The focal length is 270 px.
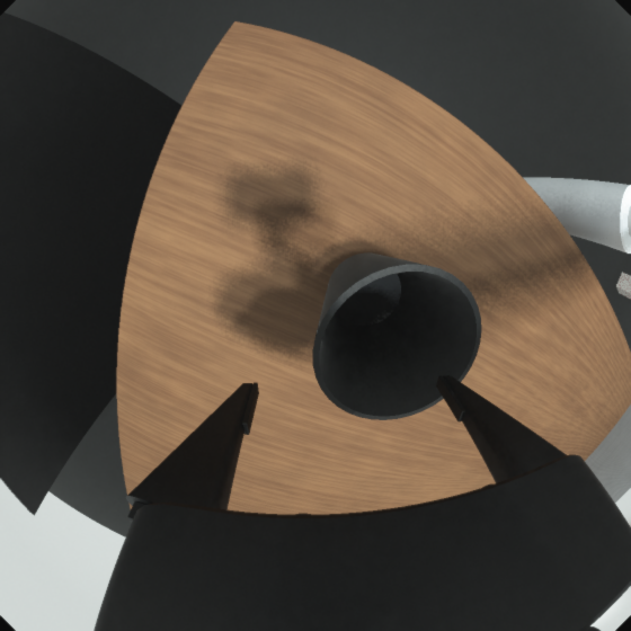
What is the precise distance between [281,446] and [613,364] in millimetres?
578

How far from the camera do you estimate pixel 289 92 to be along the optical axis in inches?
5.62

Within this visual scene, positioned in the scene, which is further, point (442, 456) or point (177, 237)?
point (442, 456)

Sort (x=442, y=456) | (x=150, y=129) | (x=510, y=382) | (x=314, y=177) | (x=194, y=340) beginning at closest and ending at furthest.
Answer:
1. (x=314, y=177)
2. (x=194, y=340)
3. (x=510, y=382)
4. (x=442, y=456)
5. (x=150, y=129)

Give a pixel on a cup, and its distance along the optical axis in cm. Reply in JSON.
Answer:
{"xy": [392, 336], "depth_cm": 19.1}

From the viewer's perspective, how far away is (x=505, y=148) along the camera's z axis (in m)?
0.671

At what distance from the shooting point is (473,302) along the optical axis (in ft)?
0.363

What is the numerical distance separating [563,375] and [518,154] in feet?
2.936

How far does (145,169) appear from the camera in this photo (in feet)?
1.772

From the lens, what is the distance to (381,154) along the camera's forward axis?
163mm

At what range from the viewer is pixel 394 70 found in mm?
581

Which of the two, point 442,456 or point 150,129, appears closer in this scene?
point 442,456

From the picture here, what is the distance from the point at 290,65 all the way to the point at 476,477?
22.23 inches

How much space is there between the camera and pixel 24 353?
31.7 cm

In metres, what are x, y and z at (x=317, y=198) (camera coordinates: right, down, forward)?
(0.001, -0.081, 0.176)

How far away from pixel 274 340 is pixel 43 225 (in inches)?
19.36

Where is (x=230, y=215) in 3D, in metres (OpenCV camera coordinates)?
(-0.061, -0.071, 0.178)

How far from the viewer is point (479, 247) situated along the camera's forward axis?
0.625 feet
